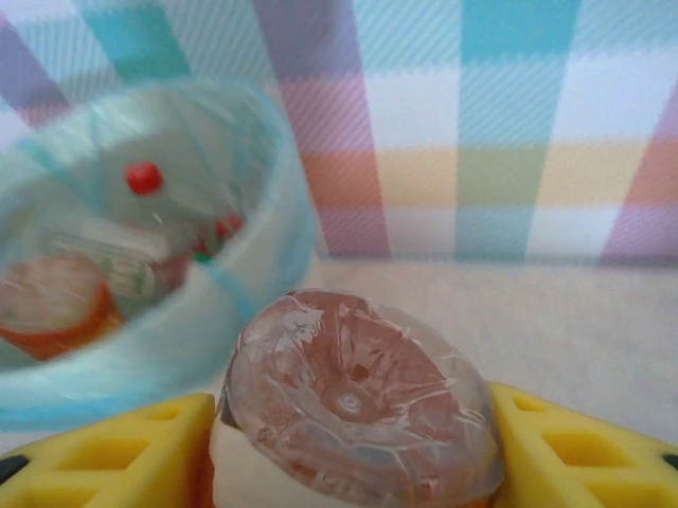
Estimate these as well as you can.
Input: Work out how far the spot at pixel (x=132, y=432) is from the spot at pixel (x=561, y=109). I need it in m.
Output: 0.429 meters
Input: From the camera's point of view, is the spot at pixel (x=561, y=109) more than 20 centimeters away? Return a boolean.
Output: true
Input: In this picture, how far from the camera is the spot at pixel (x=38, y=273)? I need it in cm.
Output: 26.4 centimeters
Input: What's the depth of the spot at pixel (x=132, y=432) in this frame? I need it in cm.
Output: 7.1 centimeters
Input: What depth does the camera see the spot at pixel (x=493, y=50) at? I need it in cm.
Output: 35.3 centimeters
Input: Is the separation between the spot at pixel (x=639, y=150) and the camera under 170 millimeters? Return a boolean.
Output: false
